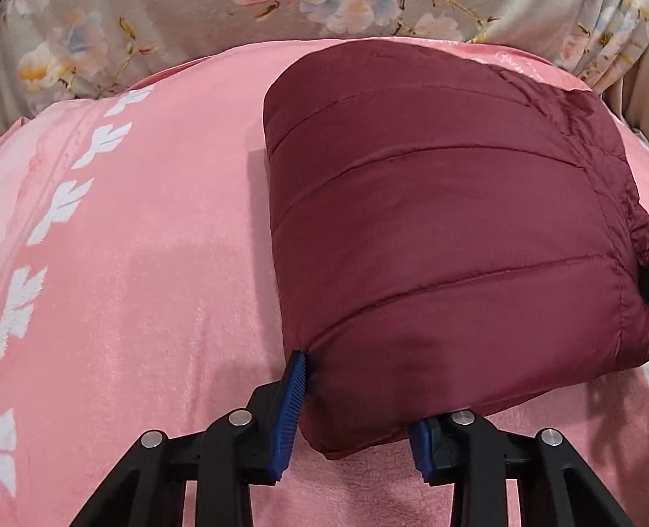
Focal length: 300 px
Let me know the depth of the pink blanket at column 129, row 275.
Answer:
200 millimeters.
Please tell me the depth of pixel column 294, row 395 as seen from the camera.
Answer:
90 millimeters.
Tell me the distance between the camera and pixel column 512, row 237.
Answer:
94 millimeters.
How far back from the lens is pixel column 121, row 432?
Answer:
135 millimeters.
Which of the two, pixel column 128, row 292 or pixel column 193, row 219, is further from the camera?
Answer:
Pixel column 193, row 219.
Now find how far the pink blanket at column 129, row 275 is from pixel column 512, row 237.
Answer:
243 millimeters.
what is distance of pixel column 144, row 250 to the camera
Answer:
215 millimeters.
Give me the depth of pixel column 222, row 258.
Answer:
202 millimeters.
